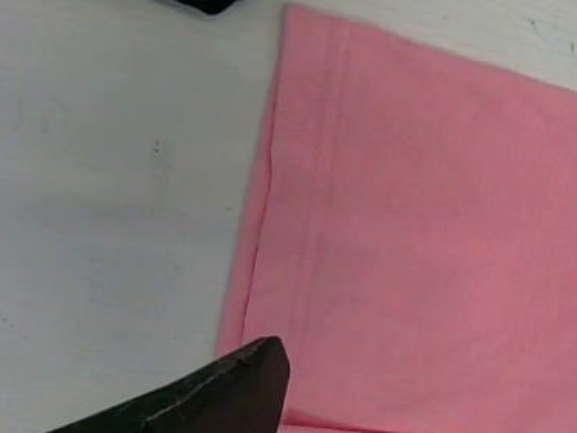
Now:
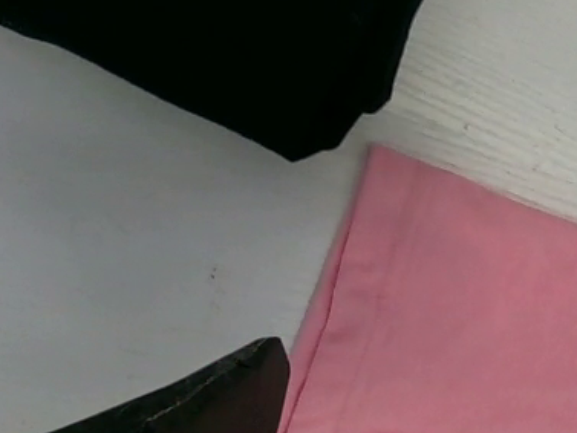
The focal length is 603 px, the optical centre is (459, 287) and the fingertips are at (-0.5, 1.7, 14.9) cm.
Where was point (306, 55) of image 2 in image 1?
out of view
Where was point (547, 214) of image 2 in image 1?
[465, 60]
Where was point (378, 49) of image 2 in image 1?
out of view
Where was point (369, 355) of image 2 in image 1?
[316, 216]
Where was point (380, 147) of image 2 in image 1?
[294, 8]
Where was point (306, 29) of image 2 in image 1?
out of view
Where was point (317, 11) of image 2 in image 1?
out of view
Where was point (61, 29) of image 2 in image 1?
out of view
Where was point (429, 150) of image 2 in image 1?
[342, 6]
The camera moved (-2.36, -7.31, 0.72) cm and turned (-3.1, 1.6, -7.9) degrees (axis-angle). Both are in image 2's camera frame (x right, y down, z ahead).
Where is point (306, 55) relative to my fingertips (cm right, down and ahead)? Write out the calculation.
Same point in image 1: out of view, so can't triangulate
Depth by eye ≈ 16.2 cm
Right of the camera = (x - centre x) × depth / focal length = (306 - 459) × 16.2 / 603 = -4.1 cm
Down from the camera = (y - centre y) × depth / focal length = (55 - 287) × 16.2 / 603 = -6.2 cm
From the fingertips = (right, down, depth) - fingertips = (-4.1, -6.2, 16.2) - (-0.5, 1.7, 14.9) = (-3.6, -7.9, 1.3) cm
Between the fingers? no
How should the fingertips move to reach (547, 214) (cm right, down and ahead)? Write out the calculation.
Same point in image 1: (465, 60)
Lens distortion: small
With the camera's turn undone = (465, 60) rotated by (3.1, -1.6, 7.9) degrees = (482, 24)
Disparity in y = 24 - 214 = -190 px
Pixels from centre = 24 - 287 = -263 px
Depth = (focal length × move down - pixels from centre × move ahead) / disparity = (603 × (-7.31) - (-263) × 0.72) / (-190) = (-4407.93 - (-189.36)) / (-190) = -4218.57 / (-190) = 22.2 cm
Right of the camera = (x - centre x) × depth / focal length = (547 - 459) × 22.2 / 603 = 3.2 cm
Down from the camera = (y - centre y) × depth / focal length = (214 - 287) × 22.2 / 603 = -2.7 cm
From the fingertips = (right, down, depth) - fingertips = (3.2, -2.7, 22.2) - (-0.5, 1.7, 14.9) = (3.7, -4.4, 7.3) cm
Between the fingers? no
